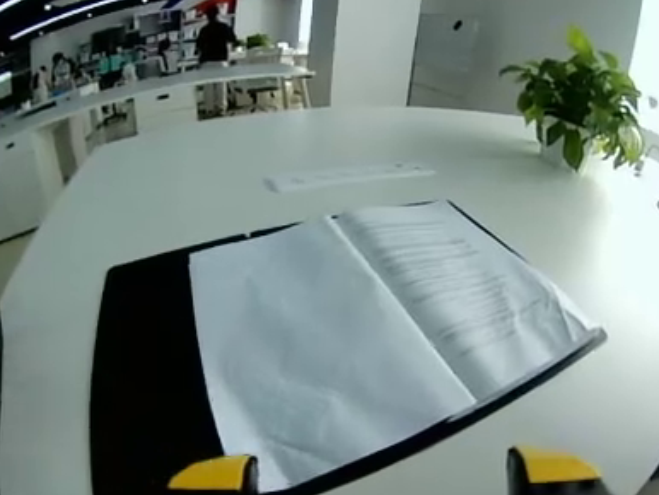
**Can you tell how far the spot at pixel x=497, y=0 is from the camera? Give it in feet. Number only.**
7.8

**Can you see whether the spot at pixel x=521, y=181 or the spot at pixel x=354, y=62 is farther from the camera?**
spot at pixel x=354, y=62

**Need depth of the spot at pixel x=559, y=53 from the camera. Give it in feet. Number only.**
6.7

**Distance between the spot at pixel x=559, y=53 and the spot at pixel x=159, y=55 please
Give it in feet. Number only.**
13.6

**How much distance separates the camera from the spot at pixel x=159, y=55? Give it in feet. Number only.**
11.7

